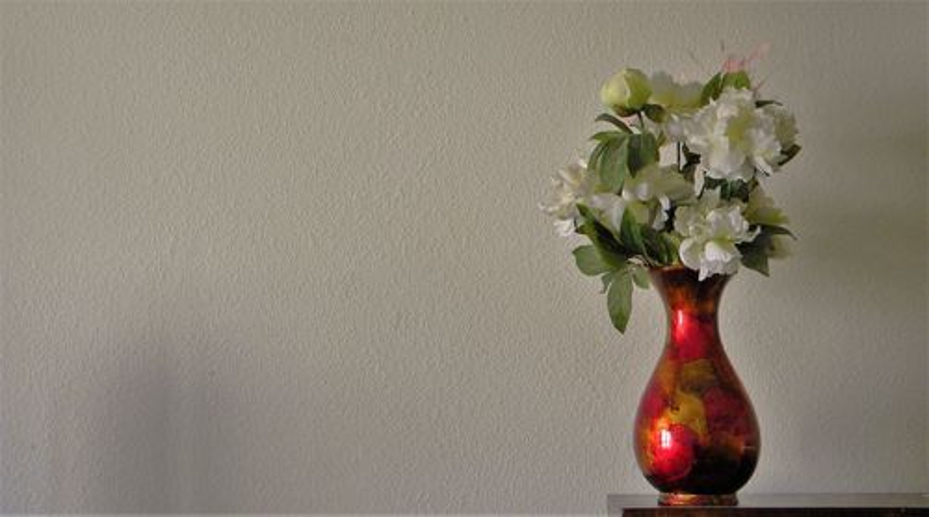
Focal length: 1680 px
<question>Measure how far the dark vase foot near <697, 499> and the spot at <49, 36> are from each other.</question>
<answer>Just about 119 centimeters.</answer>
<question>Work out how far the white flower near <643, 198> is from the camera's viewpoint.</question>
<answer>It's 211 centimeters away.</answer>
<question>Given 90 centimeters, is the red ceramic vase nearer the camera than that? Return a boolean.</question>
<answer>False</answer>
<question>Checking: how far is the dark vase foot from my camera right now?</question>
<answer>I'd estimate 210 centimeters.</answer>
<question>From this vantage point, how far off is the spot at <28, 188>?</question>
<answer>250 centimeters from the camera.</answer>
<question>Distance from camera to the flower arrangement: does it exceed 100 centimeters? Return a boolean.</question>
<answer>True</answer>
